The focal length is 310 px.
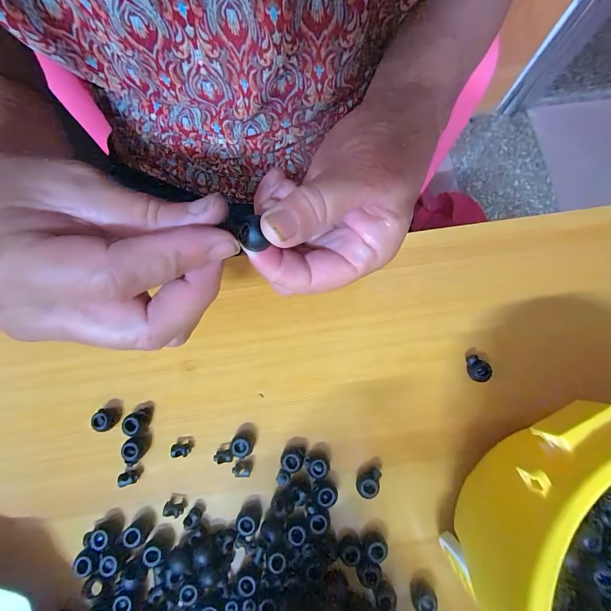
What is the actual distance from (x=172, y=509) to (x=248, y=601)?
73 millimetres

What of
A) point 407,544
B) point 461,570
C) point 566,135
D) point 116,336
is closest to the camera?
point 116,336

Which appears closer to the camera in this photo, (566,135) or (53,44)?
(53,44)

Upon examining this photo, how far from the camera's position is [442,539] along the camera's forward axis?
7.91 inches

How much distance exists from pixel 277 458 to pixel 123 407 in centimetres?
11.9

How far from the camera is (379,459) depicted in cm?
22.4

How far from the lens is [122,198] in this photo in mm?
124

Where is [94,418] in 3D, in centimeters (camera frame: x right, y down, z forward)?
(-14.6, 7.9, 21.8)

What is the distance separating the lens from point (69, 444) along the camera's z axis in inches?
9.13

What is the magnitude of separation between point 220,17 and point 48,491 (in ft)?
1.112

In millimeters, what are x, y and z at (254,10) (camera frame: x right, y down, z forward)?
(-31, -180, 192)

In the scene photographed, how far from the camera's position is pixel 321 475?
0.699 feet

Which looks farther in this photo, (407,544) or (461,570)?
(407,544)

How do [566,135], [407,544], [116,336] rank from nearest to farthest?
1. [116,336]
2. [407,544]
3. [566,135]

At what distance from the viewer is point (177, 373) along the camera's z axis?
0.775 ft

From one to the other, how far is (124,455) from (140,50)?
0.277 m

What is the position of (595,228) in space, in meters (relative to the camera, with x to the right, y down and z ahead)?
(0.247, -0.065, 0.267)

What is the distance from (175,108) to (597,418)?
354mm

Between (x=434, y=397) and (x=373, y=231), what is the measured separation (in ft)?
0.474

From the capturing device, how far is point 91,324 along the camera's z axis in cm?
11.9

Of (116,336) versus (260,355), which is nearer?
(116,336)

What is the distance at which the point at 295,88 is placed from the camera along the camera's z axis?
24.6 cm

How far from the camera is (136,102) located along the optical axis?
0.907ft
